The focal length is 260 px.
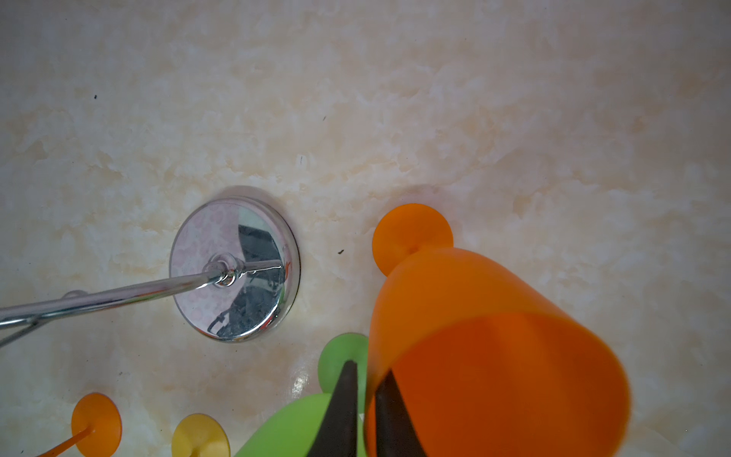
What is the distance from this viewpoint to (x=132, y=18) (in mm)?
319

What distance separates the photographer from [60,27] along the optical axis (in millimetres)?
339

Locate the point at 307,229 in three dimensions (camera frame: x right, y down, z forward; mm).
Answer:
(-60, -1, 274)

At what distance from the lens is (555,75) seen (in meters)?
0.236

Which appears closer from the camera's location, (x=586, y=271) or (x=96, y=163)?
(x=586, y=271)

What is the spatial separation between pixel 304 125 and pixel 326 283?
0.162 metres

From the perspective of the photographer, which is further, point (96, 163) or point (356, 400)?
point (96, 163)

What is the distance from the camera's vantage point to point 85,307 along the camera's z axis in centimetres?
13.4

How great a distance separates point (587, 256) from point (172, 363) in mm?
448

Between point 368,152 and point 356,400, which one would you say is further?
point 368,152

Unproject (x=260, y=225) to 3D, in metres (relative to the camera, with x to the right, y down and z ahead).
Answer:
(-0.106, -0.004, 0.264)

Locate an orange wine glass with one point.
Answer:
(475, 336)

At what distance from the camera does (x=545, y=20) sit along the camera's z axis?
23.8 cm

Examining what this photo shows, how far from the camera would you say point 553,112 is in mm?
235

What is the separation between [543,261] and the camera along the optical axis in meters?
0.234

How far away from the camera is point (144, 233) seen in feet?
1.016

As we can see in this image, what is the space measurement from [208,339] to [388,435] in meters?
0.302

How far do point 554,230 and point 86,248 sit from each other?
534mm
